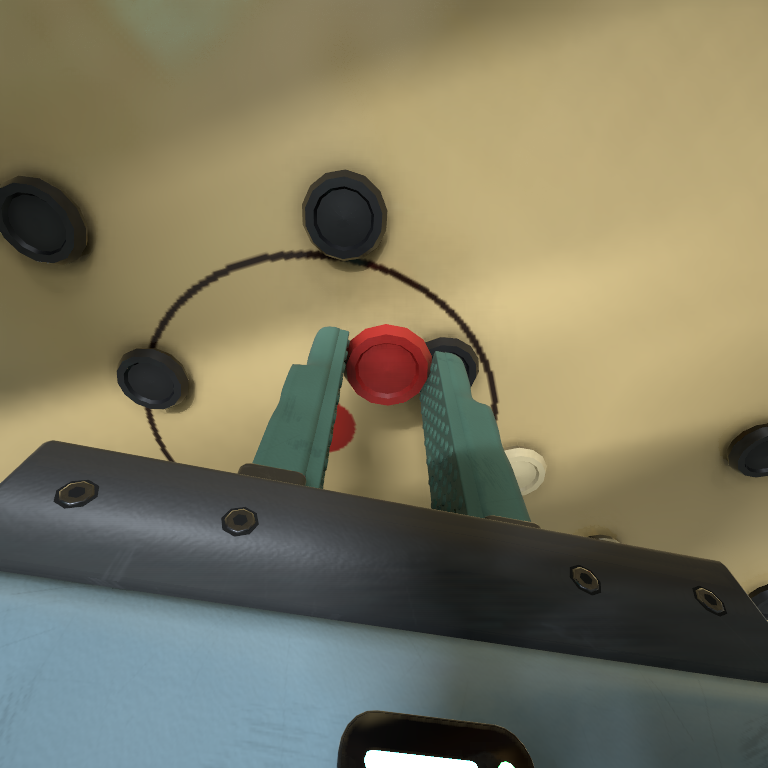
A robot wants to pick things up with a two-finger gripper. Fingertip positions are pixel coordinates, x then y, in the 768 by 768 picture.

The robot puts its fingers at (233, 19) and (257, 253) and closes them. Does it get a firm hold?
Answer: No

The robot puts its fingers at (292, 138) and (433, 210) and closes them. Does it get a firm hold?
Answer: No

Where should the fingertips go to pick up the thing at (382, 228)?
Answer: [[278, 173], [409, 250]]

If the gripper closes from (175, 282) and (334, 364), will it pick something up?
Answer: No

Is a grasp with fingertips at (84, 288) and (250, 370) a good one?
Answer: No

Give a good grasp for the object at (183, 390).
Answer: [[102, 335], [206, 410]]

